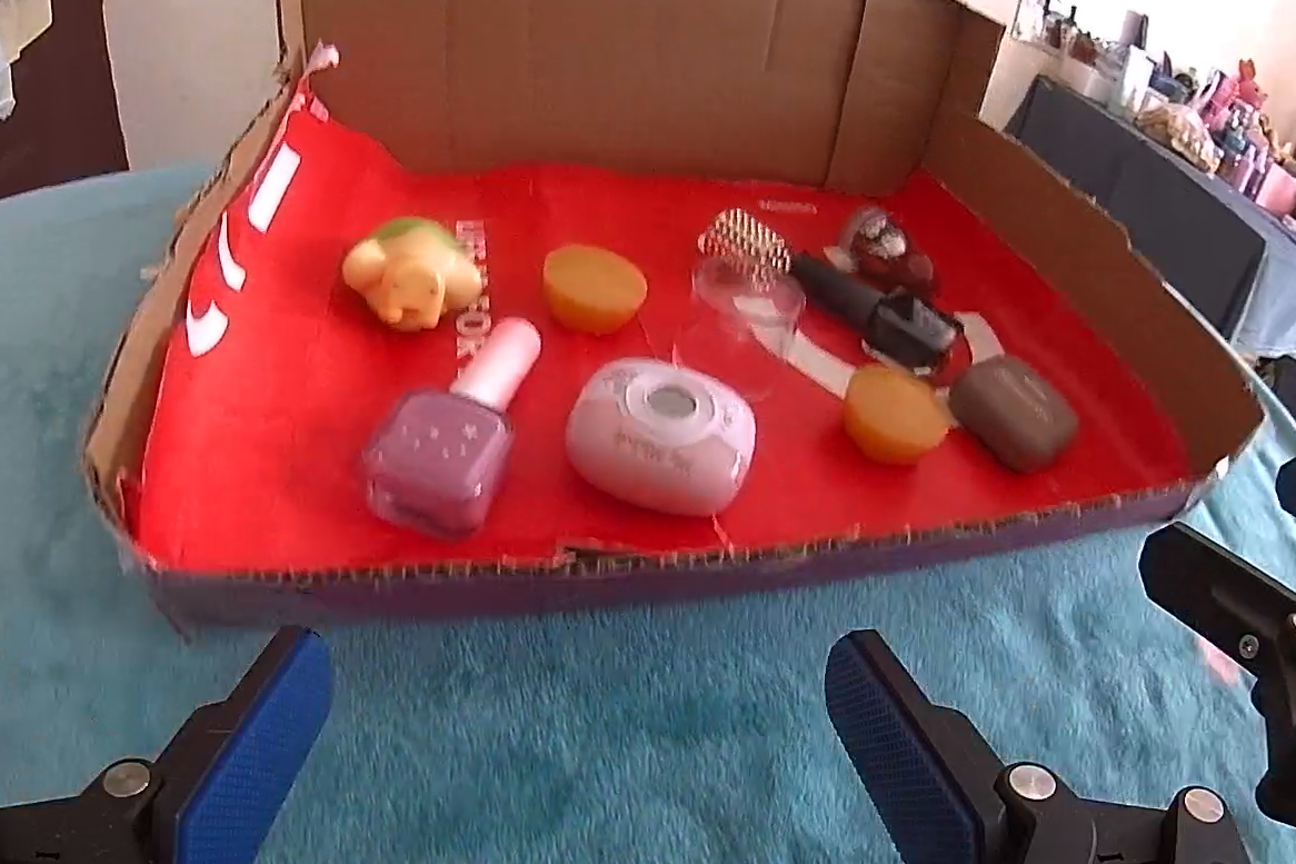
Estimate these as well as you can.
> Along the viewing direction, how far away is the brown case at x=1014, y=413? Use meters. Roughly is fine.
Roughly 0.21 m.
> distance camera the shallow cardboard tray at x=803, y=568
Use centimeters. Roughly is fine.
Around 15 cm.
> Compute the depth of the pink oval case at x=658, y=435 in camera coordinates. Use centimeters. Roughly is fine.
18 cm, roughly.
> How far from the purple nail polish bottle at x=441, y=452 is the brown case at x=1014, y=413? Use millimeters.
About 198 mm, straight-line.
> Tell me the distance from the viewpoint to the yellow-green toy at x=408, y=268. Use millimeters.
Around 213 mm.
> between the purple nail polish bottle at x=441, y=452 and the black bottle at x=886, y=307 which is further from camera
The more distant is the black bottle.
